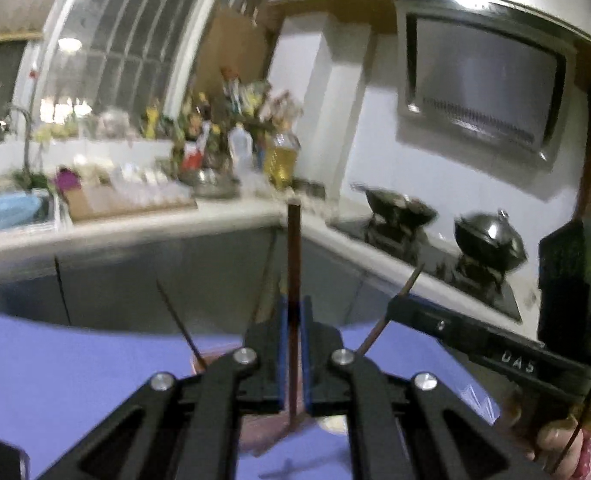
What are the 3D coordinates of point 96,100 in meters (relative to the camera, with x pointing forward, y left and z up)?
(0.831, 0.902, 0.638)

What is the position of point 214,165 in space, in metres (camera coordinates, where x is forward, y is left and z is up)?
(1.084, 0.349, 0.324)

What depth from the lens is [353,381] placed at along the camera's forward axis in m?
0.067

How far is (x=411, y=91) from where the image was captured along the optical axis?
92.1 cm

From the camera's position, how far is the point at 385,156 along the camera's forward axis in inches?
47.57

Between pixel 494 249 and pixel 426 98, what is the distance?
659 mm

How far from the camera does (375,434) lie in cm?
4.9

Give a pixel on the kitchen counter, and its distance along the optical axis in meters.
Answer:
(115, 228), 0.518 meters

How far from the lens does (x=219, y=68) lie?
1.045 meters

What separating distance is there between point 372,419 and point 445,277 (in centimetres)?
82.1

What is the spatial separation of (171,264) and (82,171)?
19.51 inches

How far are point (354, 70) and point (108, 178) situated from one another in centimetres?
120.0

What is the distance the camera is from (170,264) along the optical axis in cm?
68.0

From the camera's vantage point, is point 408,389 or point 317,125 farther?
point 317,125

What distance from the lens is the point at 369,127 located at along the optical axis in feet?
4.030

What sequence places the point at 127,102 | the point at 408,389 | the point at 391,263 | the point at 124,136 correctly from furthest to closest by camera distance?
the point at 127,102 > the point at 124,136 > the point at 391,263 > the point at 408,389

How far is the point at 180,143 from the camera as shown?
104.2 centimetres

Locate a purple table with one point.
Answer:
(72, 371)

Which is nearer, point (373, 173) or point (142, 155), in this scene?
point (142, 155)
